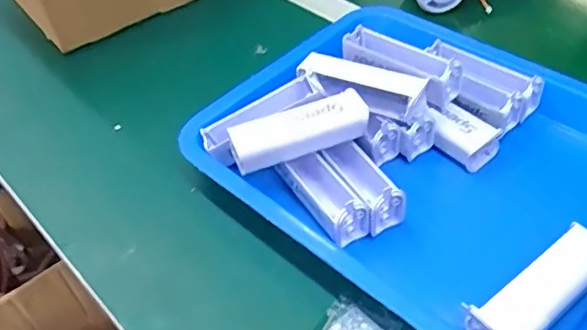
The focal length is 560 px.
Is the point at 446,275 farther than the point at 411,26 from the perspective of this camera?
No

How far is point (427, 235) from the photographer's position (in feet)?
1.533

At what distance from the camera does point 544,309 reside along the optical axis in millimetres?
329

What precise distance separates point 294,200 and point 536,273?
171 millimetres

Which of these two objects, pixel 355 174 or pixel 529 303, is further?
pixel 355 174

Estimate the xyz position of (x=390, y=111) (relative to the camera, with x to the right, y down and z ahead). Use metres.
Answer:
(0.077, -0.042, 0.443)

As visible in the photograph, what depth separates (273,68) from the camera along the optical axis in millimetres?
500

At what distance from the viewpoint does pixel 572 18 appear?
1.201 metres

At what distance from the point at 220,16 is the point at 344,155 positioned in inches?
15.23

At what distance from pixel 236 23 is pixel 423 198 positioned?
41.7 centimetres

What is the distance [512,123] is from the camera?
465mm

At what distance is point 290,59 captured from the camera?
1.652 feet

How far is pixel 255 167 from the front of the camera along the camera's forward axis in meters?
0.406

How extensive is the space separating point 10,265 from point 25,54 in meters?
0.554

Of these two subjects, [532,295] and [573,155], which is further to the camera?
[573,155]

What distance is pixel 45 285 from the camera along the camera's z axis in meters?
0.799

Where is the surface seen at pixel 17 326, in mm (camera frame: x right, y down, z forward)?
(-391, 229, 806)

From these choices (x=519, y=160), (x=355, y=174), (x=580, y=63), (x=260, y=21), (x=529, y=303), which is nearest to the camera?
(x=529, y=303)

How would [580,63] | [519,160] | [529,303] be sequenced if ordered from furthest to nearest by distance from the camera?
[580,63]
[519,160]
[529,303]

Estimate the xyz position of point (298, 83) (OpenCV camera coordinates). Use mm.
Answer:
(4, -65, 447)

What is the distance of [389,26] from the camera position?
1.845 ft

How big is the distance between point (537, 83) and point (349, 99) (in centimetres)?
16.4

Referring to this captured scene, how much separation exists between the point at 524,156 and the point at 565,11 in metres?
0.883
